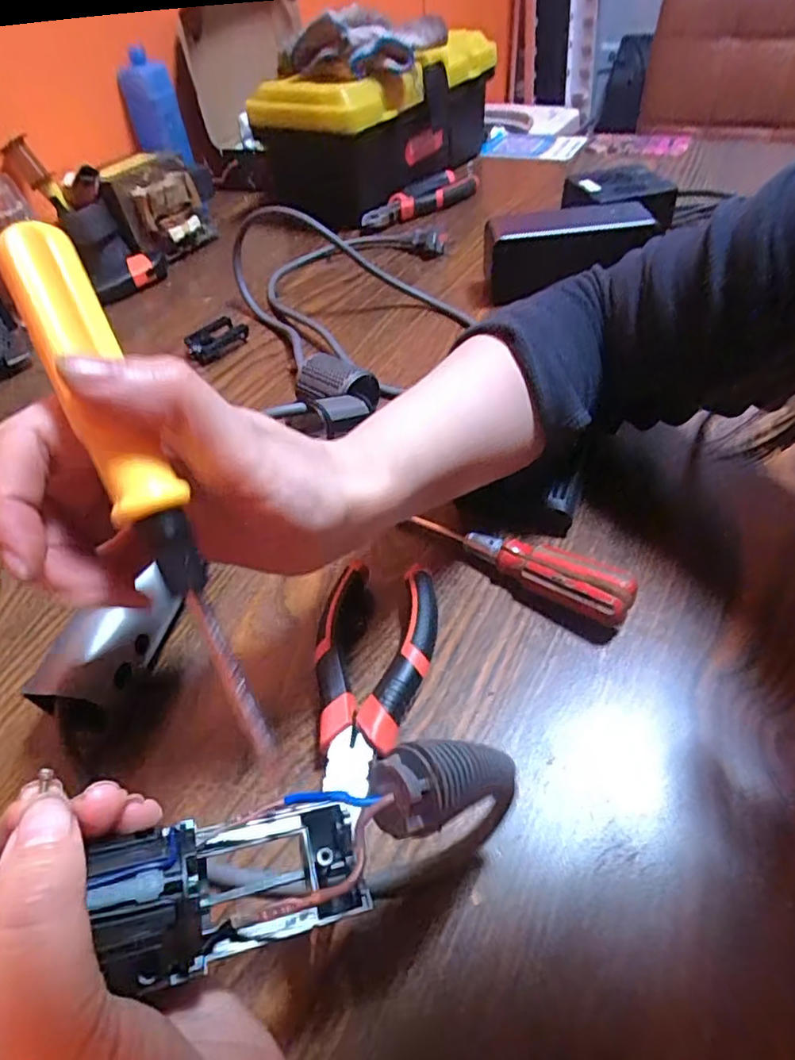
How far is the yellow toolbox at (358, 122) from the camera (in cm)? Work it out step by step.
Endpoints: (251, 130), (497, 62)
Actual size ≈ 29.6 cm
Size in pixels = √((497 − 251)² + (130 − 62)²) = 255 px
Focal length ≈ 600 px
Depth = focal length × actual size ÷ size in pixels = 600 × 29.6 ÷ 255 = 69.6 cm
